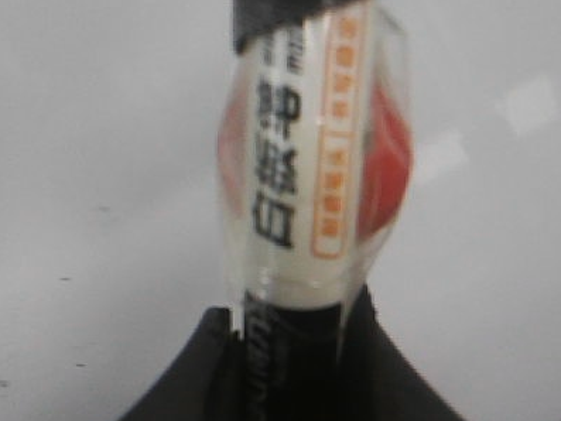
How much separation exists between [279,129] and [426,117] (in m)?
0.17

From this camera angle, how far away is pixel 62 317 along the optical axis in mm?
252

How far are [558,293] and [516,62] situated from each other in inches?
4.72

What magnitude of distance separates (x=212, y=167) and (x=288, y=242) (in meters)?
0.15

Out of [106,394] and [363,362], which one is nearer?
[363,362]

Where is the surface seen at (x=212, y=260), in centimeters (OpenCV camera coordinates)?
(-2.5, 1.9, 25.8)

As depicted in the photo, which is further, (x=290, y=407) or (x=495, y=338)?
(x=495, y=338)

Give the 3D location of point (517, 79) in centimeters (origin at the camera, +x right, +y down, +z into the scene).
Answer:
(8.5, -4.7, 24.9)

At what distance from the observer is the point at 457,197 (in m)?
0.27

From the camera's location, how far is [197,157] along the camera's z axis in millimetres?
233

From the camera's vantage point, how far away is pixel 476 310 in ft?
1.00

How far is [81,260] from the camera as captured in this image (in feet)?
0.80

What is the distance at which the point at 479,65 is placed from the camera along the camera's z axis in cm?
24.2

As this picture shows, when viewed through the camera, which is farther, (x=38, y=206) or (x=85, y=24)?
(x=38, y=206)

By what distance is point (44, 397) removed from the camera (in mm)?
270

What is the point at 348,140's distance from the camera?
0.09 metres

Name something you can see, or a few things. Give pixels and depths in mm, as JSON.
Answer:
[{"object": "whiteboard", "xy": [21, 106], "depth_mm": 208}, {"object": "marker", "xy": [313, 163], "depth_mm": 87}]

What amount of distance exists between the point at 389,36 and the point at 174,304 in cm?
12.5
